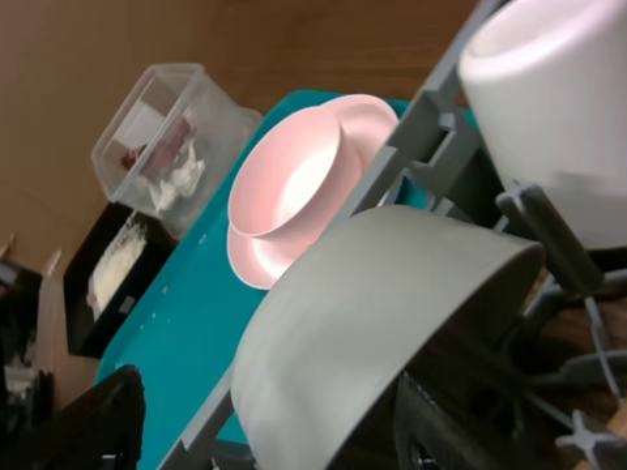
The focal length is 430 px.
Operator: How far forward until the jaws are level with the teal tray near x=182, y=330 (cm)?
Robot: 27.4
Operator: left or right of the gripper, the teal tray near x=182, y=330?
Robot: left
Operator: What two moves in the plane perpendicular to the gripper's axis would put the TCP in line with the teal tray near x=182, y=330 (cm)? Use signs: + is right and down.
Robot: [-8.7, 19.5]
